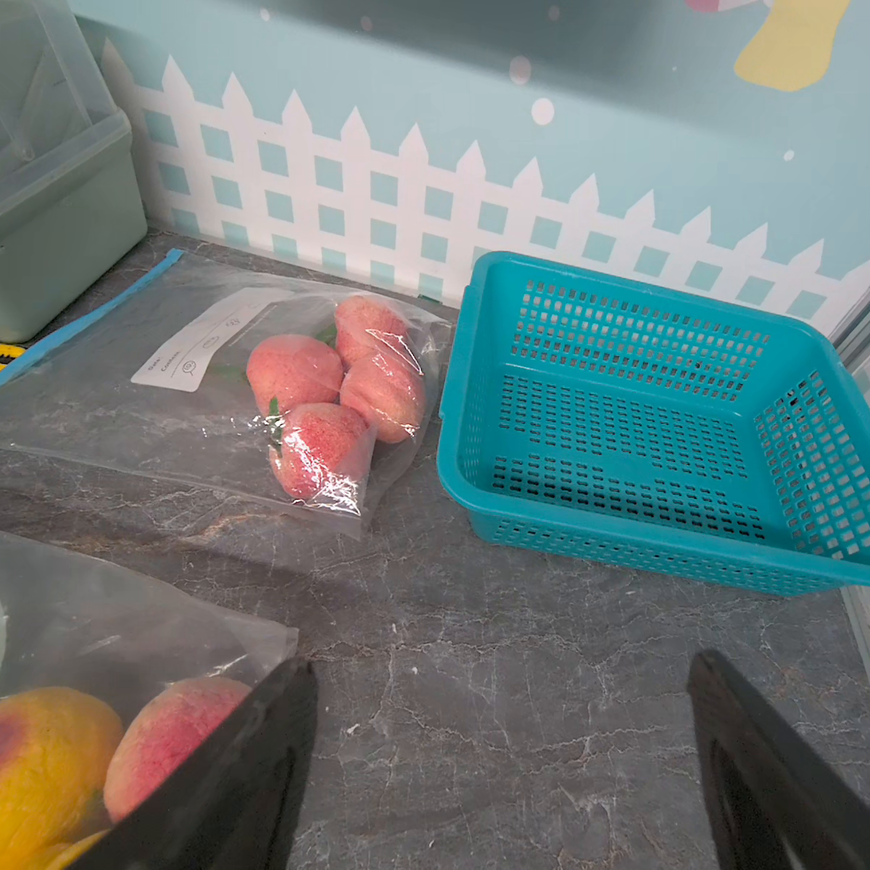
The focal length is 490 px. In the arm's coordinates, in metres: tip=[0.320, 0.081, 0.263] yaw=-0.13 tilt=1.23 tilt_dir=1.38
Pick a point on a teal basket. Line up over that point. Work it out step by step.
Teal basket: pixel (662, 433)
Spot straight below the gripper: (419, 844)
Gap right in the image ≈ 0.213 m
Gap up in the image ≈ 0.316 m
Image right, in the arm's axes = (cos(yaw), sin(yaw)) = (cos(-0.13), sin(-0.13)) = (0.992, -0.130)
Image up, in the arm's axes = (-sin(yaw), cos(yaw)) = (0.130, 0.992)
Move = gap right · image right + gap up · image up = 0.213 · (0.992, -0.130) + 0.316 · (0.130, 0.992) = (0.252, 0.286) m
Target = tip + move = (0.320, 0.081) + (0.252, 0.286) = (0.572, 0.367) m
Distance to move = √(0.252² + 0.286²) = 0.381 m
Lined up before the move (within 0.02 m)? 0.381 ≥ 0.02, so no
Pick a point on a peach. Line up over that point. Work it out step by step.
Peach: pixel (188, 711)
Spot straight below the gripper: (419, 844)
Gap right in the image ≈ -0.123 m
Gap up in the image ≈ 0.040 m
Image right, in the arm's axes = (cos(yaw), sin(yaw)) = (cos(-0.13), sin(-0.13)) = (0.992, -0.130)
Image up, in the arm's axes = (-sin(yaw), cos(yaw)) = (0.130, 0.992)
Move = gap right · image right + gap up · image up = -0.123 · (0.992, -0.130) + 0.040 · (0.130, 0.992) = (-0.117, 0.056) m
Target = tip + move = (0.320, 0.081) + (-0.117, 0.056) = (0.203, 0.137) m
Distance to move = √((-0.117)² + 0.056²) = 0.130 m
Lined up before the move (within 0.02 m)? 0.130 ≥ 0.02, so no
